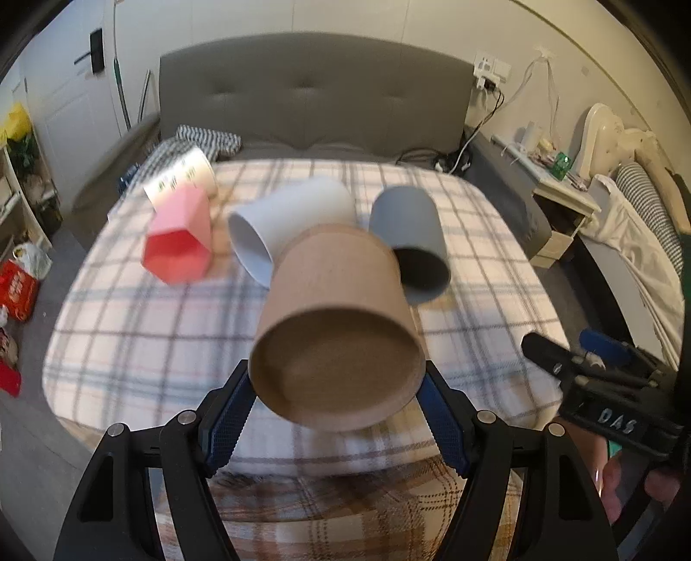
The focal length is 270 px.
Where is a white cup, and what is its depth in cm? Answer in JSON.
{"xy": [285, 225], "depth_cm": 19.1}
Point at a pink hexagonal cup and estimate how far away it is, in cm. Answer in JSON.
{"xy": [179, 242], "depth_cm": 21.5}
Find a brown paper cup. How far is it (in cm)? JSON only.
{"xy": [337, 328], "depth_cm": 9.9}
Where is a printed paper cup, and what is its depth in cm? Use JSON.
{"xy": [186, 177], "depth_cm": 24.7}
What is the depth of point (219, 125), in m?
0.752
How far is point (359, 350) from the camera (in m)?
0.102
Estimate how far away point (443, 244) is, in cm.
19.8
